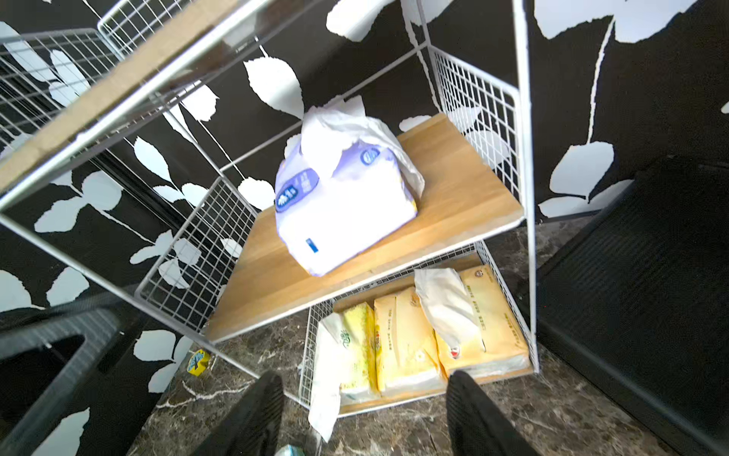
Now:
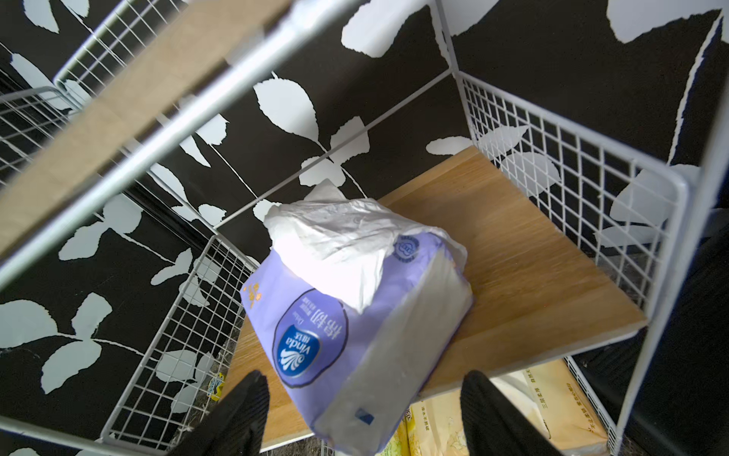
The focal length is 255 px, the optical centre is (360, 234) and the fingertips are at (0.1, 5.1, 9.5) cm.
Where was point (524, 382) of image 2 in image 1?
[470, 312]
